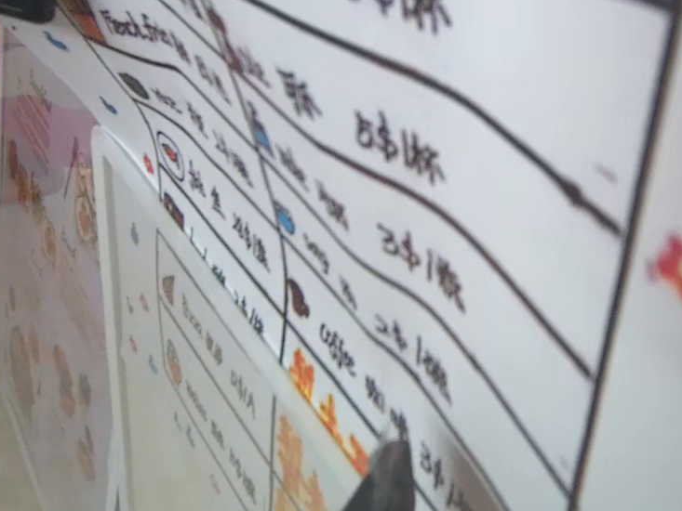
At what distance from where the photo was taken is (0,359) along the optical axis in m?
0.553

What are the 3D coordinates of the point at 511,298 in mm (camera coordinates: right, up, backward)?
(22, -5, -80)

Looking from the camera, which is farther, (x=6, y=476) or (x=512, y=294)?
(x=6, y=476)

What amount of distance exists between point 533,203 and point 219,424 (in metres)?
0.174

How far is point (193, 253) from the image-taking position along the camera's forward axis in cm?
19.4

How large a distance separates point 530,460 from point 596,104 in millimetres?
53

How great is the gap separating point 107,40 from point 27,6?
0.051ft

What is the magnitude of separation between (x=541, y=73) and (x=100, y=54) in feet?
0.462

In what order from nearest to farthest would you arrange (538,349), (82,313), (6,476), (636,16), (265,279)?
(636,16)
(538,349)
(265,279)
(82,313)
(6,476)

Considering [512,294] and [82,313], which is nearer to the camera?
[512,294]

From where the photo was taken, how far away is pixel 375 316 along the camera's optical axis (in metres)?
0.118

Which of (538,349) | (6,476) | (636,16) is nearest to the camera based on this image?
(636,16)

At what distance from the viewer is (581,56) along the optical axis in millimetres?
53

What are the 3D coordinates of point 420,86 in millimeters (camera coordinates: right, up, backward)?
(10, 19, -76)

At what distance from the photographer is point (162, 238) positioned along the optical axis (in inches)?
8.37

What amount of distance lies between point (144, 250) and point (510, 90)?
0.186 metres

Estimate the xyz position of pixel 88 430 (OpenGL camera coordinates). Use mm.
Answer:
(-118, -77, -395)

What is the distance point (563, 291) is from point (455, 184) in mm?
19

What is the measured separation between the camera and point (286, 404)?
0.174 metres

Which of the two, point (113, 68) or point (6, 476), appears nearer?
point (113, 68)

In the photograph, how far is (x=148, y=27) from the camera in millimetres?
137

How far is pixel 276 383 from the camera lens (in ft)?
0.571

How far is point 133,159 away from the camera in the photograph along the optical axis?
211mm
